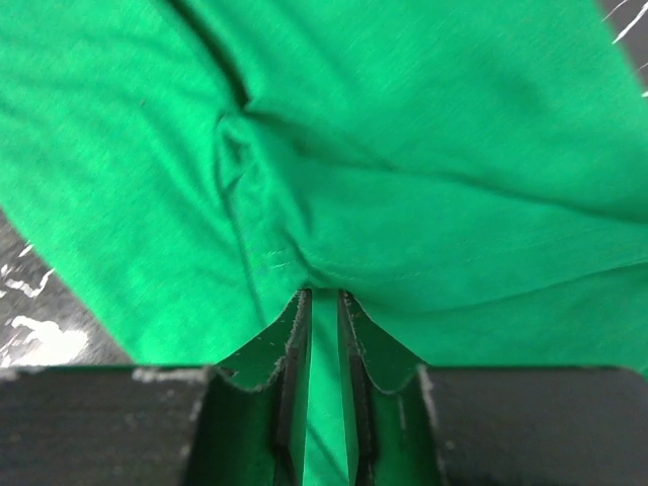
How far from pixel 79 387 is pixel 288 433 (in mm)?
43

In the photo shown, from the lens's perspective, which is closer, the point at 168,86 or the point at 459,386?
the point at 459,386

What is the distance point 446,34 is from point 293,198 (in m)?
0.08

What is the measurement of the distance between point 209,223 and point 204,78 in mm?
51

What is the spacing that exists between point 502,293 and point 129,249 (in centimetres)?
14.8

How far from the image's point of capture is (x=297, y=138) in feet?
0.46

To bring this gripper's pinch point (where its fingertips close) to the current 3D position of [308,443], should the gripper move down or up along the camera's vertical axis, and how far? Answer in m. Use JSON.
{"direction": "down", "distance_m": 0.068}

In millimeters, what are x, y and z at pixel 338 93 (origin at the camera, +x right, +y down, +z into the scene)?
(4, -53, 135)

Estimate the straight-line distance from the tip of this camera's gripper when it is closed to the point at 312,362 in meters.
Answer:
0.03

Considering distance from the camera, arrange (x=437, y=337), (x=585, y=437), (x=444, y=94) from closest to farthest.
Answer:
(x=585, y=437), (x=444, y=94), (x=437, y=337)

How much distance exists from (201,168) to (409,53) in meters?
0.08

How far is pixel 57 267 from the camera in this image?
0.16 metres

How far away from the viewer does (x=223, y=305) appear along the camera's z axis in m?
0.16

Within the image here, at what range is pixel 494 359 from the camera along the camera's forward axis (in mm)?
167

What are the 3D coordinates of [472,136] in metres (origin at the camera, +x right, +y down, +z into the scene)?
(0.050, -0.038, 0.136)

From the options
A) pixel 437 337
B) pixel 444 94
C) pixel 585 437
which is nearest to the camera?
pixel 585 437

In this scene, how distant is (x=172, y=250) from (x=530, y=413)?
0.476 feet

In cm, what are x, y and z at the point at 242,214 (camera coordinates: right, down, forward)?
(-3.2, -1.2, 14.7)

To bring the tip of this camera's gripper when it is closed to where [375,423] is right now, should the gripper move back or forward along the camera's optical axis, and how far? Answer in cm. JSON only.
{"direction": "back", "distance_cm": 10.0}

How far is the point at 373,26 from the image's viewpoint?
0.13 metres

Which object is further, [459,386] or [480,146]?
[480,146]

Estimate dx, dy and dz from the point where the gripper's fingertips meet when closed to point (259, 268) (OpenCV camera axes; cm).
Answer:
(-2.4, -1.1, 0.2)

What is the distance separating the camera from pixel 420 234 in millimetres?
147

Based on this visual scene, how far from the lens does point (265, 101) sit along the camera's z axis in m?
0.14

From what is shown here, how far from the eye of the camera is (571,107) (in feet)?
0.45

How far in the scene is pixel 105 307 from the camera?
0.543 feet
